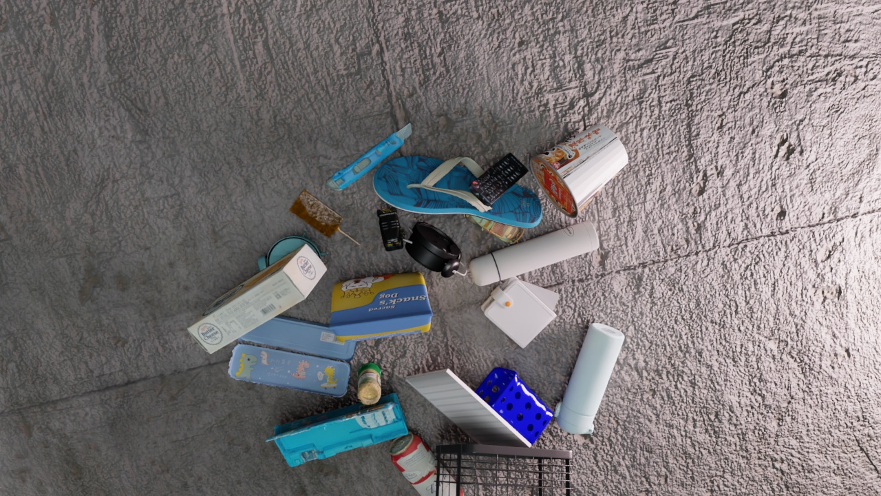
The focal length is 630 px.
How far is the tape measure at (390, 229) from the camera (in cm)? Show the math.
Edge pixels: (386, 208), (395, 250)
True size across the view ≈ 7.2 cm
Size in the image = √((395 − 386)² + (250 − 208)²) = 43 px
Distance = focal length × true size ÷ size in the image = 630 × 7.2 ÷ 43 = 105.5 cm
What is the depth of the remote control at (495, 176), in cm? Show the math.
Edge pixels: (477, 197), (518, 160)
True size across the view ≈ 9.1 cm
Size in the image = √((518 − 477)² + (197 − 160)²) = 55 px
Distance = focal length × true size ÷ size in the image = 630 × 9.1 ÷ 55 = 104.2 cm
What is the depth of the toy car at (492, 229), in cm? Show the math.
Edge pixels: (464, 215), (525, 231)
True size across the view ≈ 10.7 cm
Size in the image = √((525 − 464)² + (231 − 215)²) = 63 px
Distance = focal length × true size ÷ size in the image = 630 × 10.7 ÷ 63 = 107.0 cm
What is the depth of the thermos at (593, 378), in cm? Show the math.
Edge pixels: (607, 325), (570, 433)
True size across the view ≈ 21.1 cm
Size in the image = √((607 − 570)² + (433 − 325)²) = 114 px
Distance = focal length × true size ÷ size in the image = 630 × 21.1 ÷ 114 = 116.6 cm
